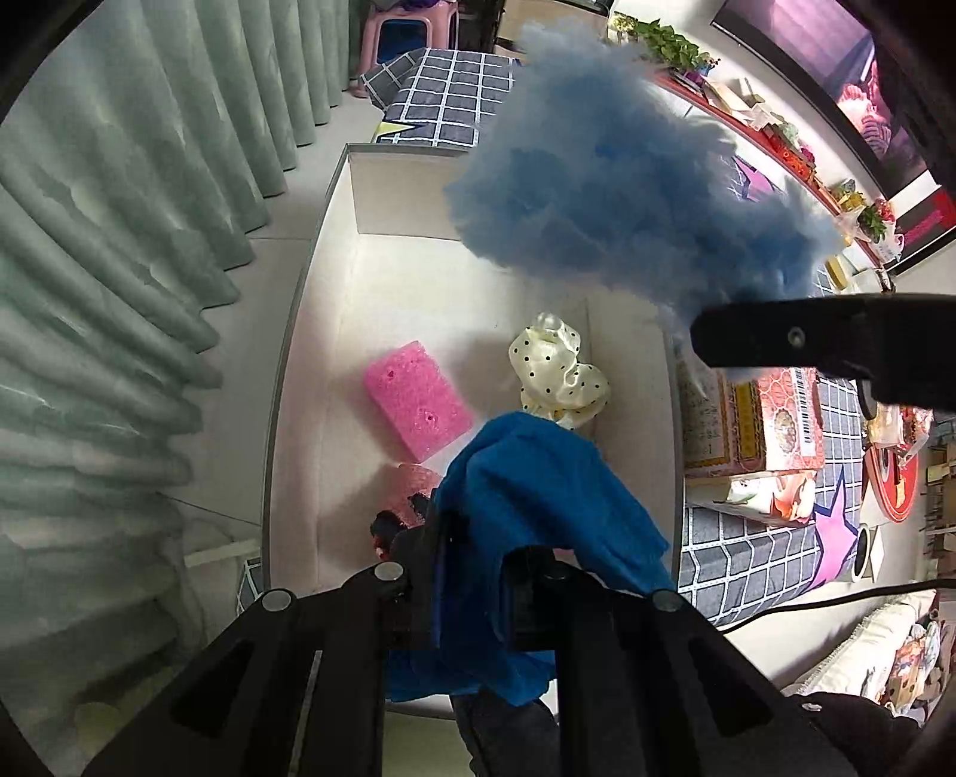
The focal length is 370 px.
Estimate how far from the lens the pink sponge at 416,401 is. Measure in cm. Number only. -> 22.8
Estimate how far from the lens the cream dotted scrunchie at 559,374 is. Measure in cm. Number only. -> 21.0
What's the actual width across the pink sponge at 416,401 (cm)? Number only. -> 4.7
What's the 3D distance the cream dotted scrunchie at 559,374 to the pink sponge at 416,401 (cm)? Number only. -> 8.9
